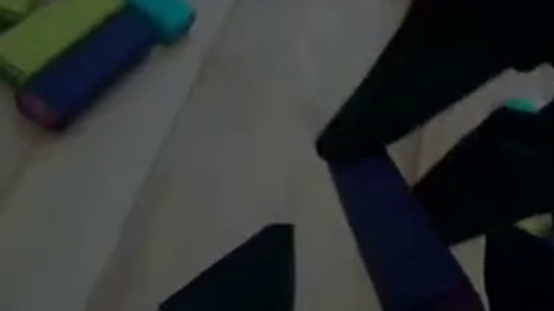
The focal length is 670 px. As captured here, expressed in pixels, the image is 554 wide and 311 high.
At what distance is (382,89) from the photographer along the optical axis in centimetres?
14.4

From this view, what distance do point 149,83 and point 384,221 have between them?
0.783 ft

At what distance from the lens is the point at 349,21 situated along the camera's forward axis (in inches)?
17.16

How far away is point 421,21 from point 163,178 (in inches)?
7.52

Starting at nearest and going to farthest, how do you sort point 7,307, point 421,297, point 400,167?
1. point 421,297
2. point 7,307
3. point 400,167

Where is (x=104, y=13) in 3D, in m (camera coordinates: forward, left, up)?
(0.339, 0.086, 0.071)

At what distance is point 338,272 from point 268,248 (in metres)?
0.231

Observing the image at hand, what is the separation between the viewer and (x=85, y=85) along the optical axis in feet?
1.018

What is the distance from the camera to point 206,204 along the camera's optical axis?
314mm

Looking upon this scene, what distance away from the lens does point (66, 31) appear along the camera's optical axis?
323mm

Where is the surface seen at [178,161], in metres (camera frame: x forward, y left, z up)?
(0.322, 0.046, -0.003)

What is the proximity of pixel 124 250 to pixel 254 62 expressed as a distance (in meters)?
0.141

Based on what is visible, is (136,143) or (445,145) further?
(445,145)

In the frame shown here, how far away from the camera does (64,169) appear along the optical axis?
298 mm

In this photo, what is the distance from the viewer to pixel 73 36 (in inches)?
12.69

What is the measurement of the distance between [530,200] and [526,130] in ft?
0.061

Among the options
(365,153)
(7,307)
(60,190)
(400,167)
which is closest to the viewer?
(365,153)

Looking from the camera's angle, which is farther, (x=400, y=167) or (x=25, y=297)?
(x=400, y=167)

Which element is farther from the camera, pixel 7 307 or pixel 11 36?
pixel 11 36

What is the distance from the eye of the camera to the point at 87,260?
0.278m

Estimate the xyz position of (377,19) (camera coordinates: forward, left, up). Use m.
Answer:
(0.449, -0.069, 0.093)

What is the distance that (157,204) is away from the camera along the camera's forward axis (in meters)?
0.304

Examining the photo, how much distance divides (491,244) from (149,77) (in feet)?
0.879
